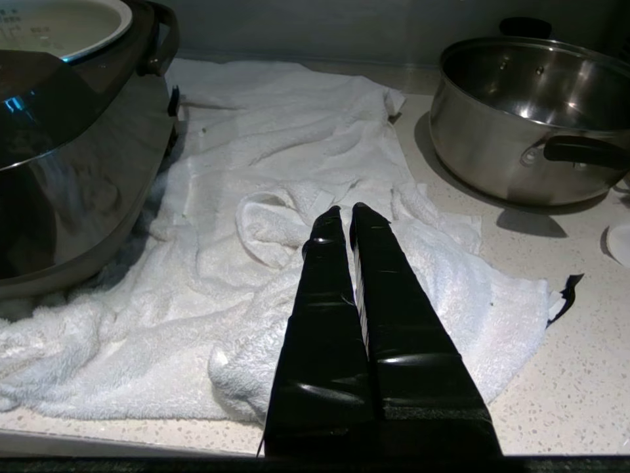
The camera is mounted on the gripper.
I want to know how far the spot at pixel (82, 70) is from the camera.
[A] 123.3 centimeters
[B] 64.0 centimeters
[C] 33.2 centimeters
[C] 33.2 centimeters
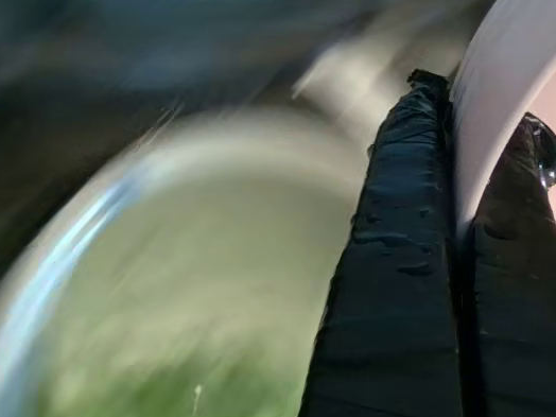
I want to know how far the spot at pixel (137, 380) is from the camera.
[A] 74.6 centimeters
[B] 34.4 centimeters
[B] 34.4 centimeters
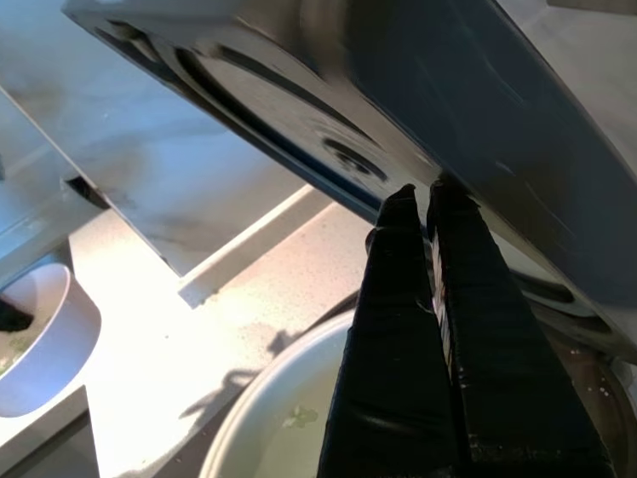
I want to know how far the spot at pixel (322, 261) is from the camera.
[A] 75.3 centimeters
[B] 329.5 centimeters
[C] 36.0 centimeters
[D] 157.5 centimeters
[A] 75.3 centimeters
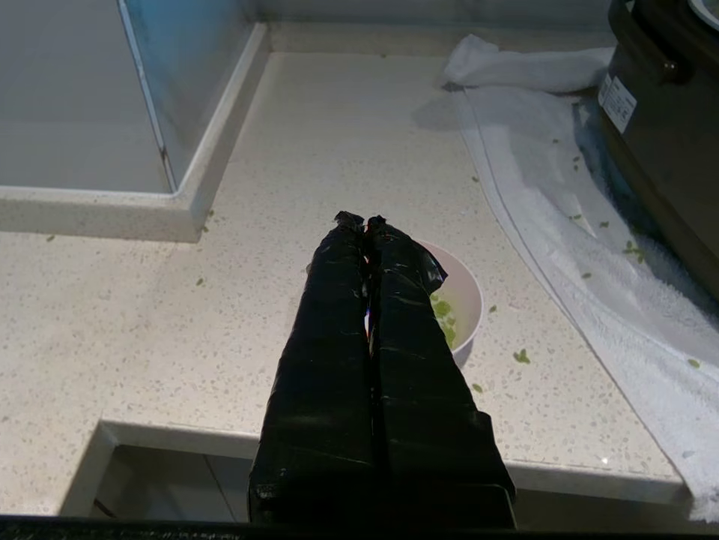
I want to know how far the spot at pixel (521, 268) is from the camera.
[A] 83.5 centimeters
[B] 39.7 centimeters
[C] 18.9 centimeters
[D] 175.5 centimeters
[B] 39.7 centimeters
